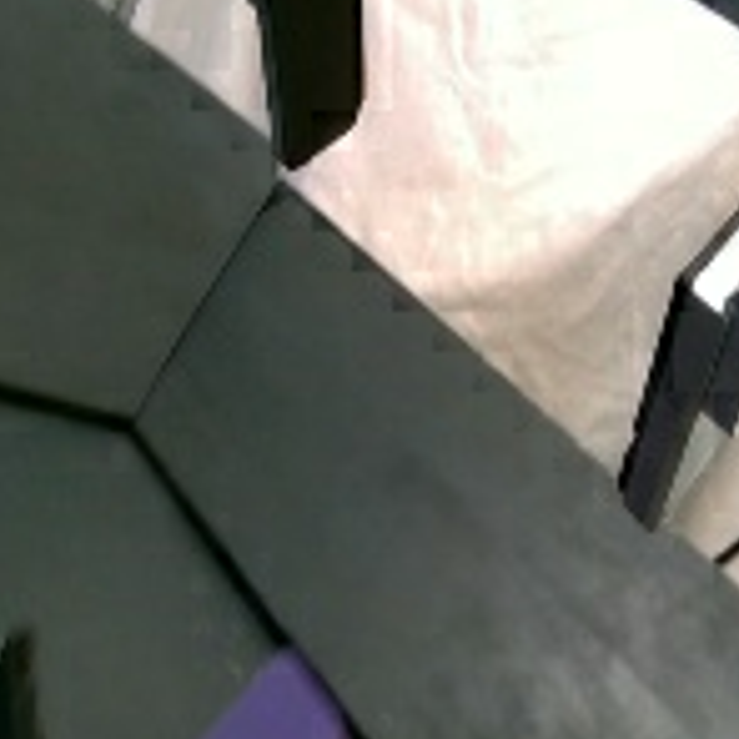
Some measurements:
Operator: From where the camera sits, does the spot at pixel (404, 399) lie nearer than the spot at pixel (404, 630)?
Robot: no
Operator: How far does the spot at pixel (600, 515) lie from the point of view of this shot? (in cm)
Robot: 45.0 centimeters
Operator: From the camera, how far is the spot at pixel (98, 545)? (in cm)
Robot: 38.9 centimeters
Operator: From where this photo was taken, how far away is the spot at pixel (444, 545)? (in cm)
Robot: 44.1 centimeters
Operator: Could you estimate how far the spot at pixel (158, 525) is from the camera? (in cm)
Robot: 44.4 centimeters
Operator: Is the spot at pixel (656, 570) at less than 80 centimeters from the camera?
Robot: yes
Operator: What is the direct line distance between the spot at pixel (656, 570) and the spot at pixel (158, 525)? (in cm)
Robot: 27.9 centimeters
